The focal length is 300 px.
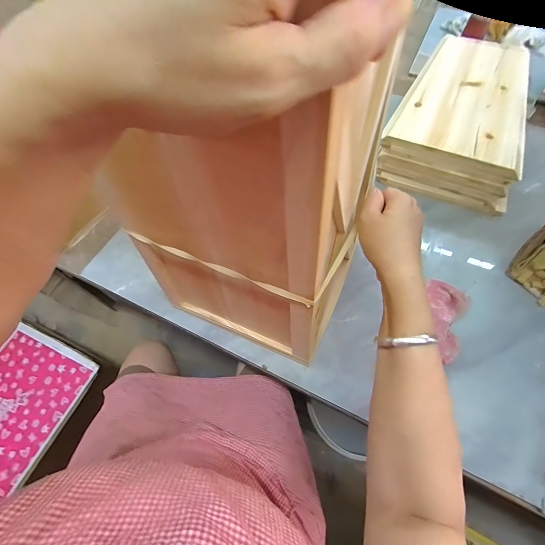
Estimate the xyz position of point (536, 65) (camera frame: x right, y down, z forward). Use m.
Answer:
(0.700, -0.550, 0.786)

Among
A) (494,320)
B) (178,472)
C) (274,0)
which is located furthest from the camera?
(494,320)

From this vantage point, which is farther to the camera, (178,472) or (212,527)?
(178,472)

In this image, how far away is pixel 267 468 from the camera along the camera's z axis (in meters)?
0.472

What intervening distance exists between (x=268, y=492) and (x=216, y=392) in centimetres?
21.9

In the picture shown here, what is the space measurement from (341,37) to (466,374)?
0.501 metres

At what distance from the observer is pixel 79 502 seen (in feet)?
0.659

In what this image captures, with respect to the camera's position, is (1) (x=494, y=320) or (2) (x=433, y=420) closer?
(2) (x=433, y=420)

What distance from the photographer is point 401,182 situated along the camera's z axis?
2.034 feet

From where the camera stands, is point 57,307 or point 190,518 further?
point 57,307

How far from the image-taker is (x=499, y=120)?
1.869 feet

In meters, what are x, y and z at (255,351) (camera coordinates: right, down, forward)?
(-0.027, 0.129, 0.489)

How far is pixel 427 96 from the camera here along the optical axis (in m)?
0.619

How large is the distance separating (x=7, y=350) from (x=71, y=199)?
883mm

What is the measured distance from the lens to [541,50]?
2.715ft

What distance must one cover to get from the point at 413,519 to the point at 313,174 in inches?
11.47

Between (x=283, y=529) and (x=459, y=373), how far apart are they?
0.362 metres

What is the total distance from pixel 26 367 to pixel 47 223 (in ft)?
2.702

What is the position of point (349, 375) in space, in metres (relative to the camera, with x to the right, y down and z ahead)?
(0.117, 0.156, 0.453)

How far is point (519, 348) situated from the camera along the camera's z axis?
1.508 ft

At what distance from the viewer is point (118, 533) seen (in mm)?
177

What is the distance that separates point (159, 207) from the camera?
0.952ft

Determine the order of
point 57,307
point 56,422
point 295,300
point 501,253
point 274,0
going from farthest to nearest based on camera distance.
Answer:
point 57,307, point 56,422, point 501,253, point 295,300, point 274,0
